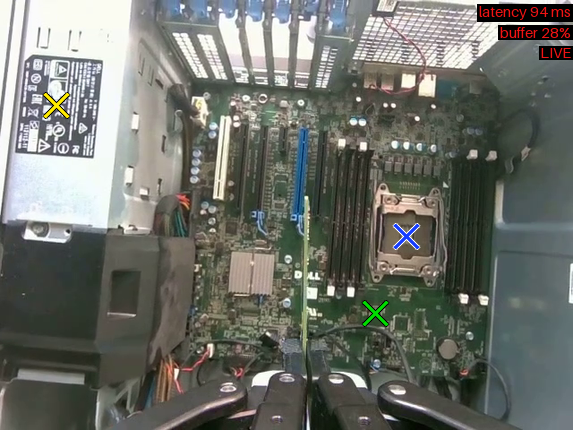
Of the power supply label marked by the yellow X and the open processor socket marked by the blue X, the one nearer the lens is the power supply label.
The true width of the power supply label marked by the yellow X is forty-nine millimetres.
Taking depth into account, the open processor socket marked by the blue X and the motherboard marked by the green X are eighty-seven millimetres apart.
